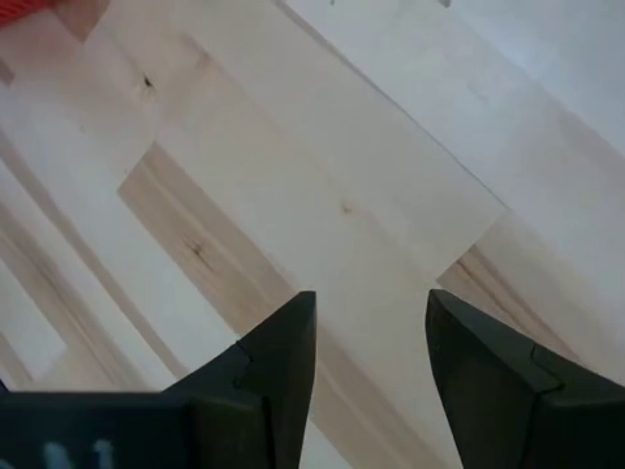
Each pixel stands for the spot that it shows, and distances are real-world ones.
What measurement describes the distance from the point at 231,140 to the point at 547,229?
0.151 meters

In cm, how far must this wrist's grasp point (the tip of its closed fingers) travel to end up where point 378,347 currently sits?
8.9

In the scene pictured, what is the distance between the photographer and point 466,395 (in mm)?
78

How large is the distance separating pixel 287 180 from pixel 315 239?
3.2 cm

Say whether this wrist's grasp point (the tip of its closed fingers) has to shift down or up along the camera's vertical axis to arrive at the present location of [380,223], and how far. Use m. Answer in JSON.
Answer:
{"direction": "up", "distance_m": 0.024}

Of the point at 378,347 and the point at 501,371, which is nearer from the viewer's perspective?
the point at 501,371

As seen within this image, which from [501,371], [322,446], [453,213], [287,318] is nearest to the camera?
[501,371]

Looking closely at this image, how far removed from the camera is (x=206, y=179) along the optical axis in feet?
0.714

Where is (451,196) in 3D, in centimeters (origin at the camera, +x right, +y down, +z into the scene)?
(6.0, -1.7, 17.9)

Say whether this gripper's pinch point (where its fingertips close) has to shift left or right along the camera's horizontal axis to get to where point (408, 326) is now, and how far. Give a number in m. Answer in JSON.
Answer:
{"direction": "right", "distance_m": 0.027}

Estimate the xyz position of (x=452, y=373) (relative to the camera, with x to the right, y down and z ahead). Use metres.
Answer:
(0.029, 0.028, 0.085)

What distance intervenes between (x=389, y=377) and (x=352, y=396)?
0.068 feet

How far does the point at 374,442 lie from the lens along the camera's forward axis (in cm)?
19.1

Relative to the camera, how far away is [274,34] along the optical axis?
0.672 feet

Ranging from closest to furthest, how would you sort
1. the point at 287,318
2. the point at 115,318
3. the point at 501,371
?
1. the point at 501,371
2. the point at 287,318
3. the point at 115,318

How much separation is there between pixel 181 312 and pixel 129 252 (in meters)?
0.045

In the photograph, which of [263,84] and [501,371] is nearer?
[501,371]

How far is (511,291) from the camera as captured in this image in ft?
0.565

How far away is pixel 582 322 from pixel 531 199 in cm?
5.3

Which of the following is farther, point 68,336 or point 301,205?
point 68,336

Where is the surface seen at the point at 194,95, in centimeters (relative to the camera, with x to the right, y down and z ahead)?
(-6.0, -7.1, 21.9)

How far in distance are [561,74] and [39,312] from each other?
11.72 inches

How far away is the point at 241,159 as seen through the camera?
0.211 meters

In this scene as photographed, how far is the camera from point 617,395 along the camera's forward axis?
0.182ft

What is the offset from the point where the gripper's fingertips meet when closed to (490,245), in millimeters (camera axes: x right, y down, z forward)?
(60, -14, 66)

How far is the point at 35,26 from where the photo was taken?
0.827ft

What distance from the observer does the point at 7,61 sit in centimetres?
26.0
